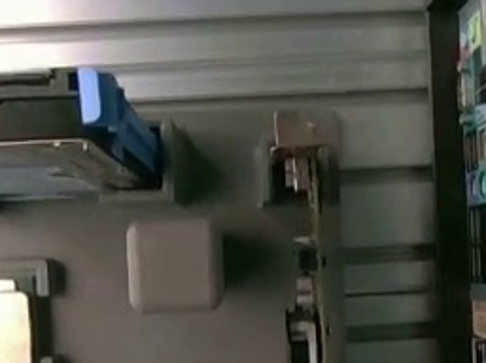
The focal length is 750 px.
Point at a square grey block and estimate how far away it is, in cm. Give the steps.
Pixel: (174, 254)
Edge pixels: (127, 267), (221, 262)
Size in the image = √((221 - 127)² + (267 - 262)²) = 94 px
Real size ≈ 2.9 cm
Distance from the camera = focal length × real size / size in the image = 750 × 2.9 / 94 = 23.1 cm
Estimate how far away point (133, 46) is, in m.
0.37
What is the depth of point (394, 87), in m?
0.38
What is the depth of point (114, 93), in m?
0.22
